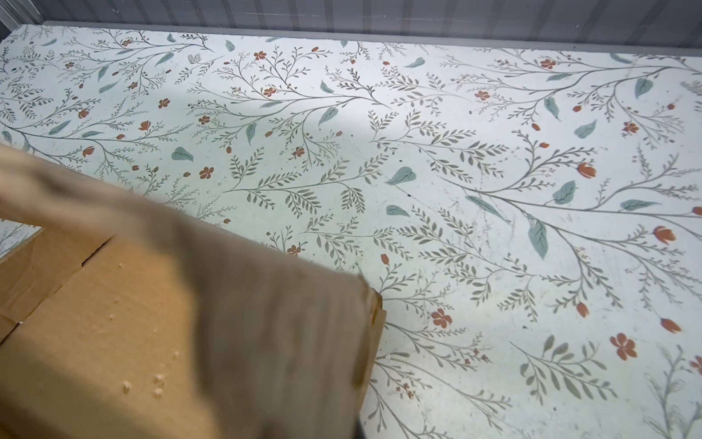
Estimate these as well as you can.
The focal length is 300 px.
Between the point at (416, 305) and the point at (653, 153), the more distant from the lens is the point at (653, 153).
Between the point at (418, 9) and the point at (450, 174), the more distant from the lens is the point at (418, 9).
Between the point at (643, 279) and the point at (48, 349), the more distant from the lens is the point at (643, 279).
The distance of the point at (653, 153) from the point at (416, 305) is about 27 cm.
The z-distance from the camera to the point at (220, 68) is 41 cm.
